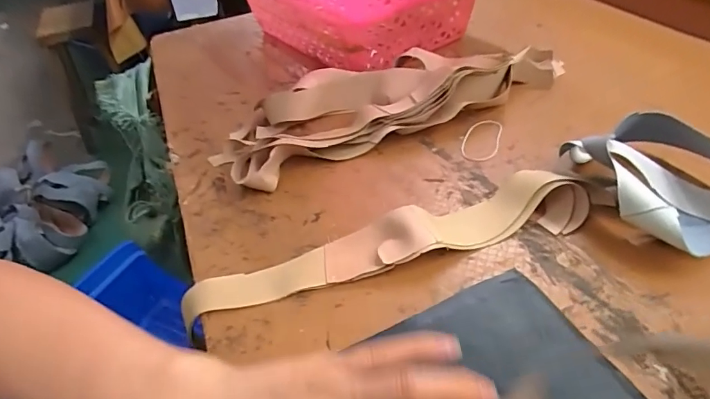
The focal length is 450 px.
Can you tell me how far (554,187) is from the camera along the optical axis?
47.1 centimetres

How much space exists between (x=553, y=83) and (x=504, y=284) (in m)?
0.404

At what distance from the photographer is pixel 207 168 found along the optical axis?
0.614m

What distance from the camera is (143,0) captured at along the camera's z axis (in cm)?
142.2

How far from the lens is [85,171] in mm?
1538

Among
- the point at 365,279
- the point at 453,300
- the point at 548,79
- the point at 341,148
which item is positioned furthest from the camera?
the point at 548,79

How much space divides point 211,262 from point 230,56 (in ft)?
1.676

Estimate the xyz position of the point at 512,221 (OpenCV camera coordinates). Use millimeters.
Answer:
(168, 23, 475)

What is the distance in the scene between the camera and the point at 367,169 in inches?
23.24

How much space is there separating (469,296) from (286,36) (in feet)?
2.135

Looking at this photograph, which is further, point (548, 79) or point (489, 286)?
point (548, 79)

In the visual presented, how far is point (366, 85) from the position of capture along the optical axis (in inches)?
26.17

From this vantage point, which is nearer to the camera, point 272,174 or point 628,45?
point 272,174

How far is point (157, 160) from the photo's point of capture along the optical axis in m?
0.729

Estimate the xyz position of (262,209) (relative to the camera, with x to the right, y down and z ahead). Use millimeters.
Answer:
(-110, 12, 547)

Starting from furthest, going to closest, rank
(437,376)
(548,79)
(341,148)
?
(548,79)
(341,148)
(437,376)

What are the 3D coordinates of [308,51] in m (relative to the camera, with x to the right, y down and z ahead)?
(-0.084, -0.268, 0.830)

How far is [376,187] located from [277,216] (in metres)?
0.125

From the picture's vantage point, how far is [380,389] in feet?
0.742

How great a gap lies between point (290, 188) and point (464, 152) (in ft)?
0.745

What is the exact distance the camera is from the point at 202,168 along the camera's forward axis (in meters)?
0.615

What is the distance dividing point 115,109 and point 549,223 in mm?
702

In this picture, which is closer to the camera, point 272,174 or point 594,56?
point 272,174
